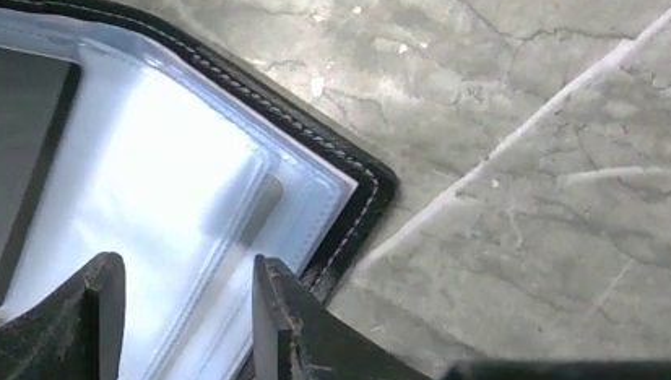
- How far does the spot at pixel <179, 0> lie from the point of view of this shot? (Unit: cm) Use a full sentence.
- Seen from the camera, the spot at pixel <179, 0> lies at a depth of 16.8 centimetres.
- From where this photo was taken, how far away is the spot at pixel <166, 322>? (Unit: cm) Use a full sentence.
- From the look of it, the spot at pixel <166, 322> is 18.1 centimetres from the camera.
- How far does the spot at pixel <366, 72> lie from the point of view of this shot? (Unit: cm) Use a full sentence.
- Along the camera's viewing axis, the spot at pixel <366, 72> is 15.6 centimetres out.
